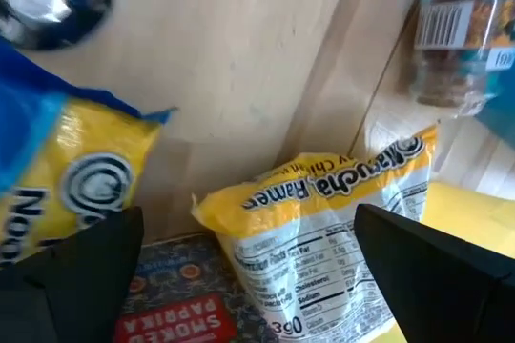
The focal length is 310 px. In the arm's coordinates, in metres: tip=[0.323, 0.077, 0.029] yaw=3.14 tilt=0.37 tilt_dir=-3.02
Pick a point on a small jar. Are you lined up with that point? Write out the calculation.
Small jar: pixel (469, 30)
Spot straight below the gripper: (257, 222)
Offset right in the picture: about 0.110 m
Offset up in the picture: about 0.068 m
Picture right, in the arm's axes = (cos(yaw), sin(yaw)) = (cos(3.14), sin(3.14)) = (-1.000, 0.002)
Picture up, in the arm's axes = (-sin(yaw), cos(yaw)) = (-0.002, -1.000)
Move = offset right * picture right + offset up * picture up = 0.110 * (-1.000, 0.002) + 0.068 * (-0.002, -1.000) = (-0.110, -0.068) m
New position = tip + move = (0.323, 0.077) + (-0.110, -0.068) = (0.213, 0.009) m
Distance to move = sqrt((-0.110)^2 + (-0.068)^2) = 0.129 m
Lined up (within 0.02 m)? 0.129 >= 0.02, so no
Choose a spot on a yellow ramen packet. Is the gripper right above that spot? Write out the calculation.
Yellow ramen packet: pixel (278, 217)
Spot straight below the gripper: (257, 222)
Offset right in the picture: about 0.011 m
Offset up in the picture: about -0.002 m
Picture right, in the arm's axes = (cos(yaw), sin(yaw)) = (cos(3.14), sin(3.14)) = (-1.000, 0.002)
Picture up, in the arm's axes = (-sin(yaw), cos(yaw)) = (-0.002, -1.000)
Move = offset right * picture right + offset up * picture up = 0.011 * (-1.000, 0.002) + (-0.002) * (-0.002, -1.000) = (-0.011, 0.002) m
New position = tip + move = (0.323, 0.077) + (-0.011, 0.002) = (0.312, 0.079) m
Distance to move = sqrt((-0.011)^2 + 0.002^2) = 0.011 m
Lined up (within 0.02 m)? 0.011 < 0.02, so yes
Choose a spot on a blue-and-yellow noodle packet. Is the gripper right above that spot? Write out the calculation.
Blue-and-yellow noodle packet: pixel (36, 143)
Spot straight below the gripper: (257, 222)
Offset right in the picture: about -0.064 m
Offset up in the picture: about 0.033 m
Picture right, in the arm's axes = (cos(yaw), sin(yaw)) = (cos(3.14), sin(3.14)) = (-1.000, 0.002)
Picture up, in the arm's axes = (-sin(yaw), cos(yaw)) = (-0.002, -1.000)
Move = offset right * picture right + offset up * picture up = -0.064 * (-1.000, 0.002) + 0.033 * (-0.002, -1.000) = (0.064, -0.033) m
New position = tip + move = (0.323, 0.077) + (0.064, -0.033) = (0.387, 0.044) m
Distance to move = sqrt(0.064^2 + (-0.033)^2) = 0.072 m
Lined up (within 0.02 m)? 0.072 >= 0.02, so no
